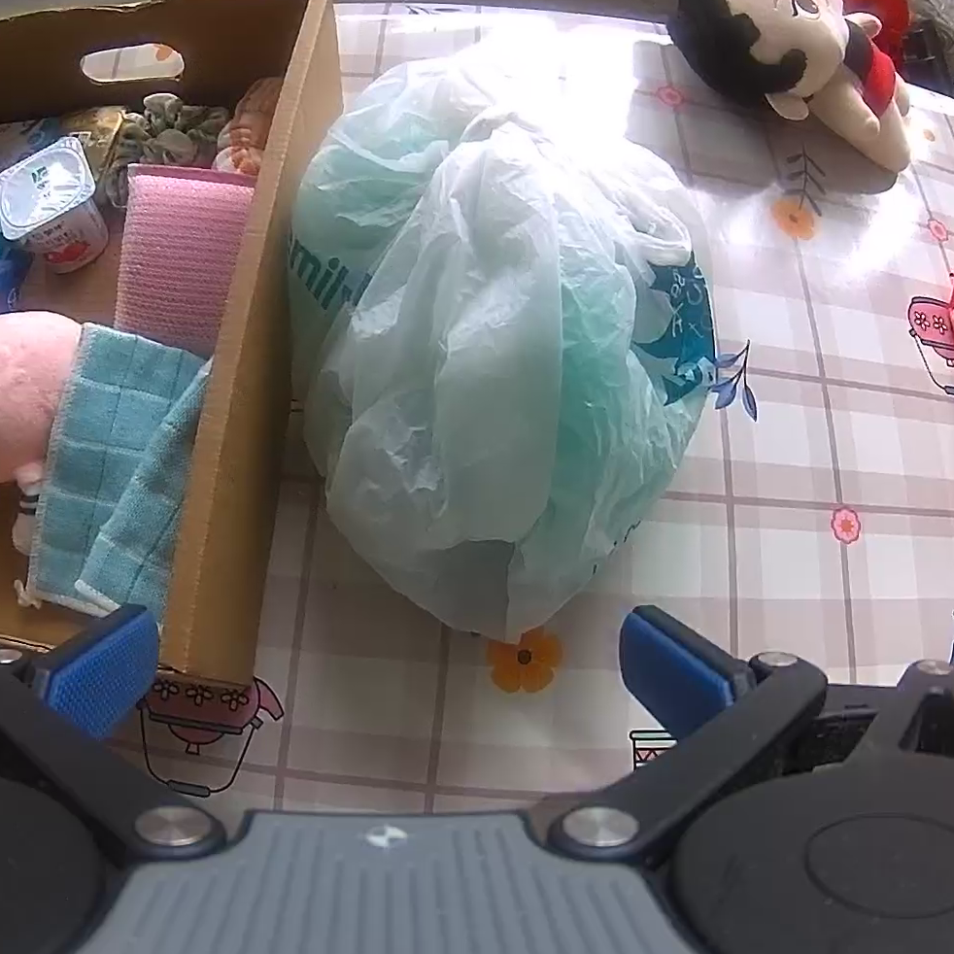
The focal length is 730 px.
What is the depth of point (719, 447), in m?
0.383
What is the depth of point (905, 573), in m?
0.354
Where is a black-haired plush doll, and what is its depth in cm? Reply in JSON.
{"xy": [762, 28], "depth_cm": 37.9}
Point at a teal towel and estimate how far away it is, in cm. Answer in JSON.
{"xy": [124, 384], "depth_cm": 36.0}
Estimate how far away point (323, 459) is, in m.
0.337
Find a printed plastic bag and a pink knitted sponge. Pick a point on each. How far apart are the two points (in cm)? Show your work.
Printed plastic bag: pixel (502, 300), depth ≈ 25.0 cm
Pink knitted sponge: pixel (184, 225), depth ≈ 36.5 cm
Offset in the image plane ≈ 16.3 cm
Depth offset = 36.5 − 25.0 = 11.5 cm
Straight-line distance = √(offset in the image plane² + depth offset²) = √(16.3² + 11.5²) = 19.9 cm
